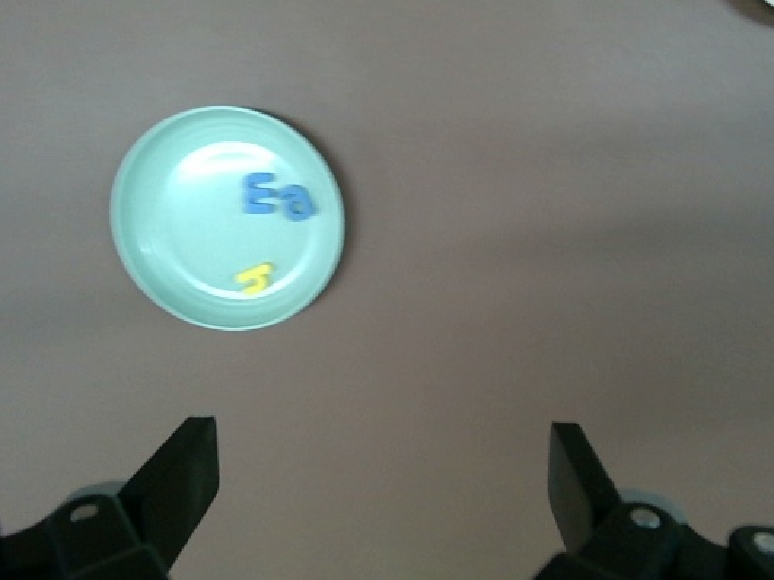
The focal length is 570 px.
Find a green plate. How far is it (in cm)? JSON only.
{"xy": [229, 209], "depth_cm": 51.3}
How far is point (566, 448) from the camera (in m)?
0.133
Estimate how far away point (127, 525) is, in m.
0.101
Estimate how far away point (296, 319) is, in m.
0.540
